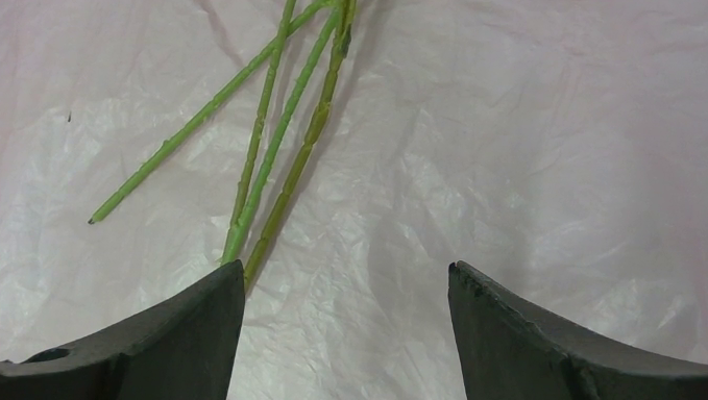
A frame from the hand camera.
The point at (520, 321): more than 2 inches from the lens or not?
yes
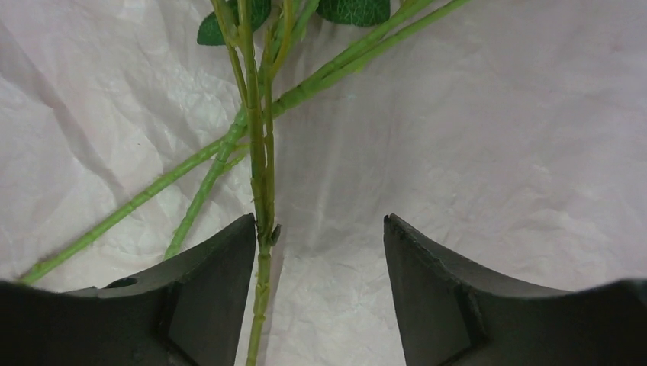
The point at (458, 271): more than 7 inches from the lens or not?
no
